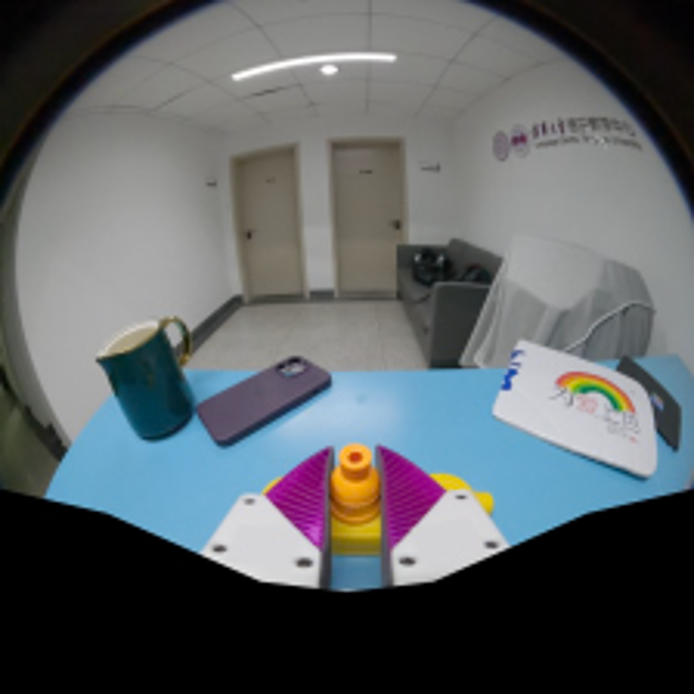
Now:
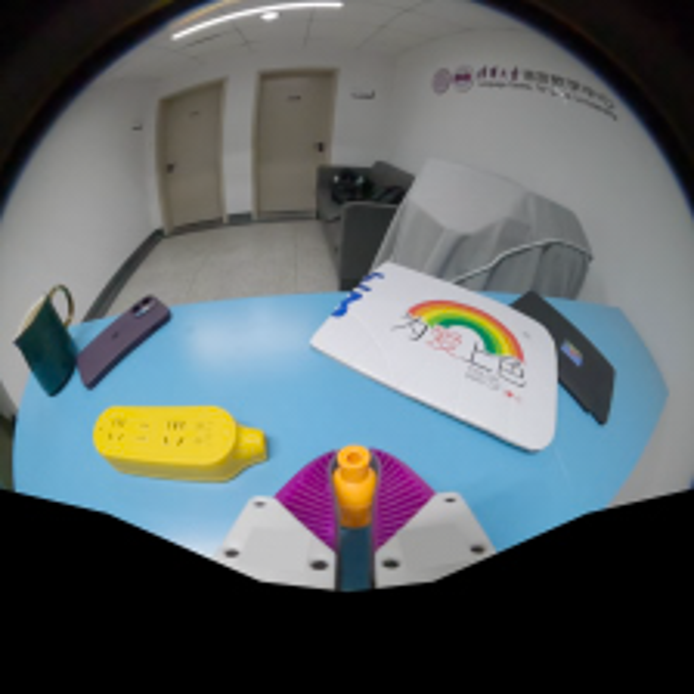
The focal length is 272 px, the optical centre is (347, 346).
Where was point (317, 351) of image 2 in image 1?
[500, 420]
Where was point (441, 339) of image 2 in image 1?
[585, 404]
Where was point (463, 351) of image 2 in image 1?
[600, 412]
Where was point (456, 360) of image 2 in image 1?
[599, 420]
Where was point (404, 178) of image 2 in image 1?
[482, 255]
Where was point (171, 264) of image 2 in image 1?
[253, 333]
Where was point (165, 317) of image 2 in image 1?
[326, 383]
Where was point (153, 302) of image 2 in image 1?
[303, 364]
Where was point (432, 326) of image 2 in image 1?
[576, 394]
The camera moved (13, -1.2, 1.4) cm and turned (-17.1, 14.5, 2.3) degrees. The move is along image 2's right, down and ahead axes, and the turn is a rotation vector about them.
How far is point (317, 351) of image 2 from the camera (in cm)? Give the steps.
In image 1: (500, 420)
Lens distortion: too large to triangulate
Depth by eye ≈ 29.0 cm
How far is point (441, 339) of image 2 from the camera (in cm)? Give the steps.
In image 1: (585, 404)
Lens distortion: too large to triangulate
Depth by eye ≈ 30.5 cm
